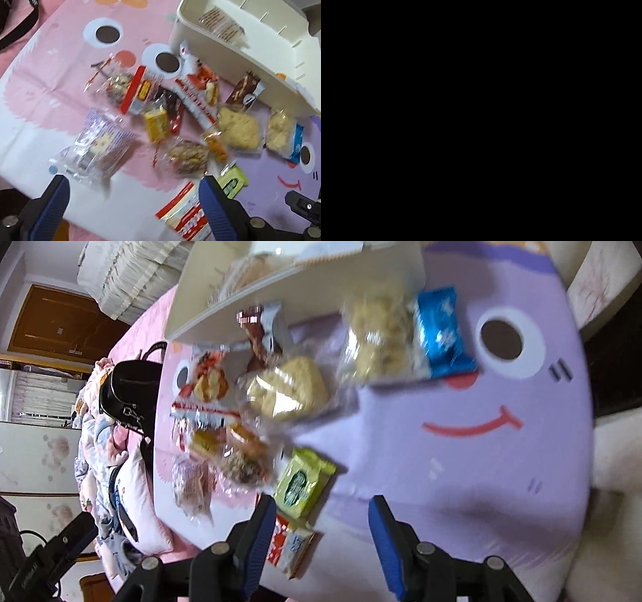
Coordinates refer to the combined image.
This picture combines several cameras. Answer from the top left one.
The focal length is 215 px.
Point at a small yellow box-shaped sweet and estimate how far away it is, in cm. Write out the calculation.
Location: (157, 125)
Edges: (152, 107), (161, 141)
Size in the image = sqrt((161 - 152)^2 + (141 - 107)^2) = 35 px
Real size: about 4.8 cm
Distance = focal length * real size / size in the image = 215 * 4.8 / 35 = 29.5 cm
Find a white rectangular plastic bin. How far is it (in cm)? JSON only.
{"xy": [247, 27], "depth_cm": 40.4}
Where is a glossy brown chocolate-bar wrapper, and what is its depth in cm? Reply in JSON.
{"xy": [244, 90], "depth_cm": 30.4}
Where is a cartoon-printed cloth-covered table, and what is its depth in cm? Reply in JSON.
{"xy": [50, 83], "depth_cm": 31.4}
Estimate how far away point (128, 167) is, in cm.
29.7
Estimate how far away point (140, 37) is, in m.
0.36
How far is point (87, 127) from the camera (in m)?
0.27
